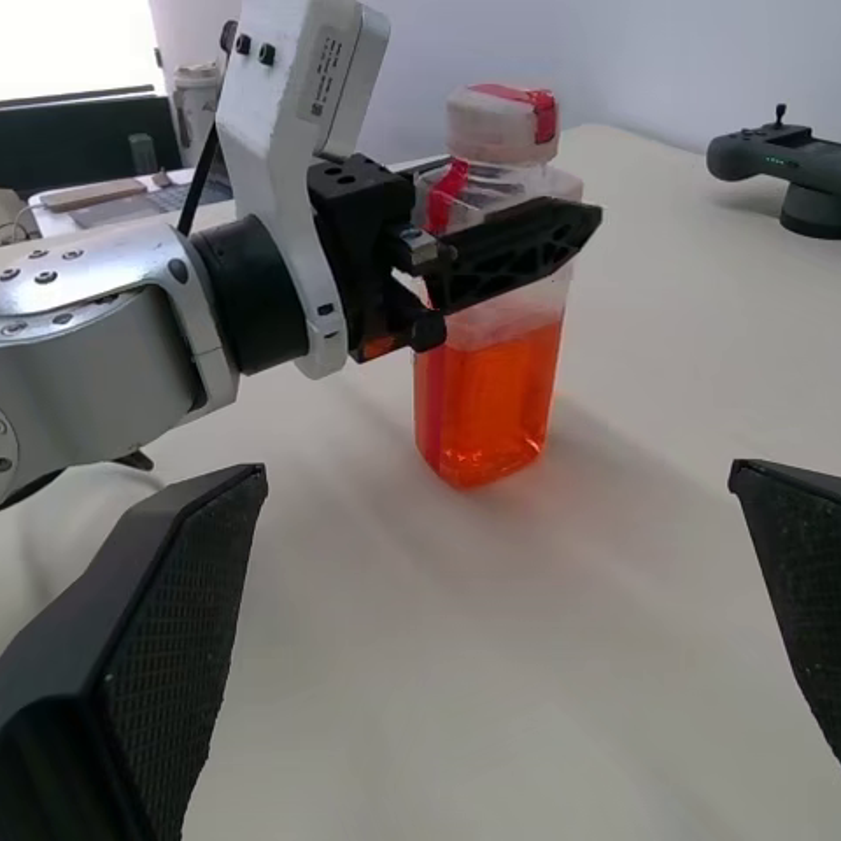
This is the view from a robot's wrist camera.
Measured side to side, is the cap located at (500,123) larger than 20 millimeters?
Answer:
Yes
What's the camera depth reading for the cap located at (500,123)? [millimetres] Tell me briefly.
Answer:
Along the camera's viewing axis, the cap located at (500,123) is 217 millimeters out.
